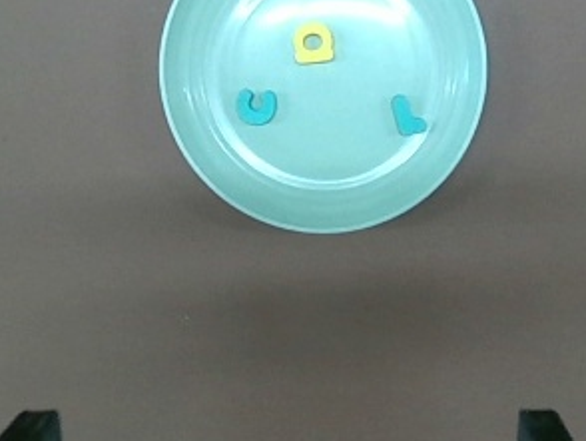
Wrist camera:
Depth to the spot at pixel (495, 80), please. 47.5 centimetres
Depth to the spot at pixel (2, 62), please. 49.8 centimetres
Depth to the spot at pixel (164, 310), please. 52.3 centimetres
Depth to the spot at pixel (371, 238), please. 50.2 centimetres
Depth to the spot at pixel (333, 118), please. 48.3 centimetres
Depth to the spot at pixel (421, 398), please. 52.1 centimetres
